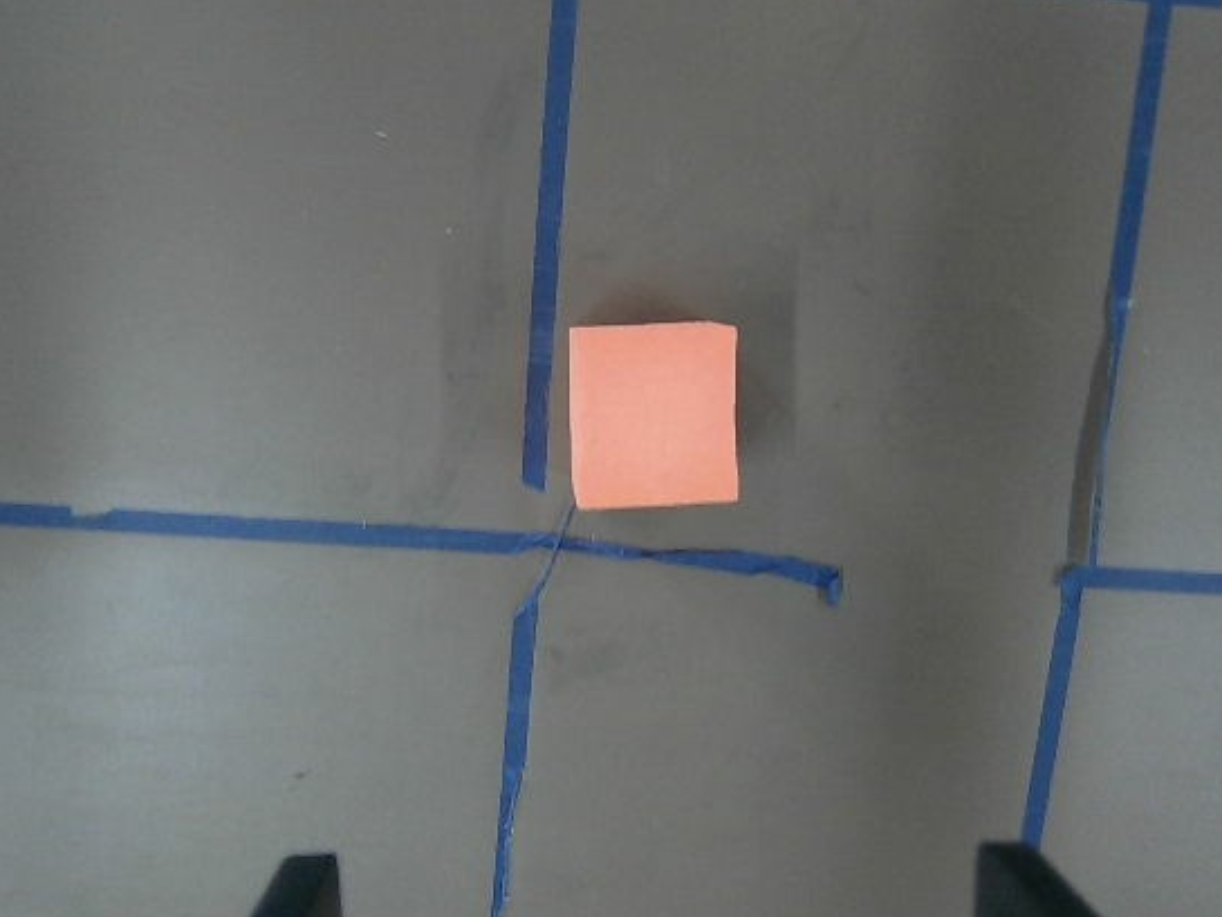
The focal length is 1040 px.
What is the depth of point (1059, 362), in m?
0.44
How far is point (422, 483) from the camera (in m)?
0.44
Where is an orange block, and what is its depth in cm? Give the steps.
Location: (651, 386)
Edges: (653, 323), (653, 505)
Size in the image = 505 - 323 = 182 px
Real size: about 6.6 cm
Distance = focal length * real size / size in the image = 1040 * 6.6 / 182 = 37.7 cm
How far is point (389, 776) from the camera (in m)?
0.46
